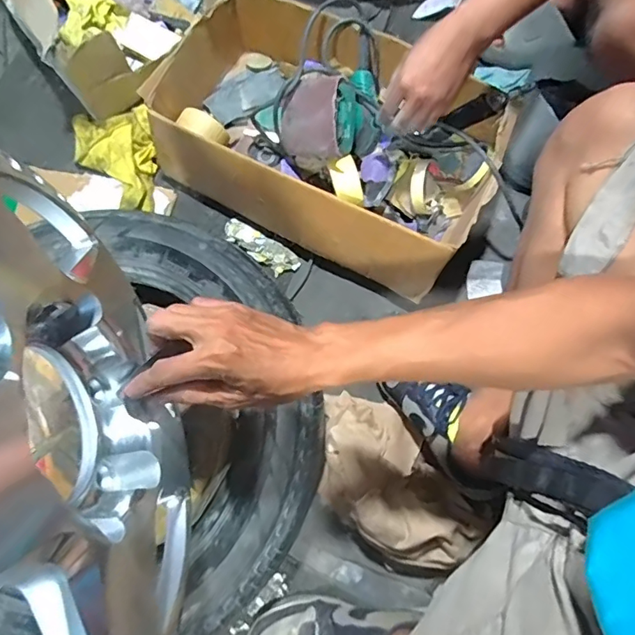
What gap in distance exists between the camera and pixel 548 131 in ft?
2.16

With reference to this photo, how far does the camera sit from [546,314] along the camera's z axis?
1.176 ft

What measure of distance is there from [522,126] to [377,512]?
0.56 meters

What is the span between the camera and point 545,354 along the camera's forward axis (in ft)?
1.20

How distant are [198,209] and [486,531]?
622mm

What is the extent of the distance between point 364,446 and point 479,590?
0.24 metres

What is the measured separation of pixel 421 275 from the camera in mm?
682

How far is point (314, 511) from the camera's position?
0.70m

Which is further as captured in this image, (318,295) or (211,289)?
(318,295)

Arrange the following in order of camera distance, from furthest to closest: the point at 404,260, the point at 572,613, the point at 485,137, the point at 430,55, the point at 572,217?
the point at 485,137 > the point at 404,260 > the point at 430,55 > the point at 572,217 > the point at 572,613

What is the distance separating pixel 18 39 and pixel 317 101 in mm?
617

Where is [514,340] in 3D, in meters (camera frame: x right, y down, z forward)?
(0.147, 0.016, 0.370)

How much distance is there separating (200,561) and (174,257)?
0.35 metres

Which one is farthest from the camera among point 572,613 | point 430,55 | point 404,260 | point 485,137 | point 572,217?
point 485,137

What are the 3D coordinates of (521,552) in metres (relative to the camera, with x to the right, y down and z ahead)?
(0.168, 0.193, 0.420)

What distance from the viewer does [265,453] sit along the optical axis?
1.881 ft

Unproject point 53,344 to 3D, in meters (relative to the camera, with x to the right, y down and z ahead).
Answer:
(-0.197, 0.019, 0.373)

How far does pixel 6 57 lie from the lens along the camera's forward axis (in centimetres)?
85.3

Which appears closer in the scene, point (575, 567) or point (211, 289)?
point (575, 567)

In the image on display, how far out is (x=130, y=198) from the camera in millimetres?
768

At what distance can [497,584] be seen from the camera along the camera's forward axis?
0.42 metres

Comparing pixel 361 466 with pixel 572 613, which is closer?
pixel 572 613

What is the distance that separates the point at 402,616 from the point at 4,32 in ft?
3.68
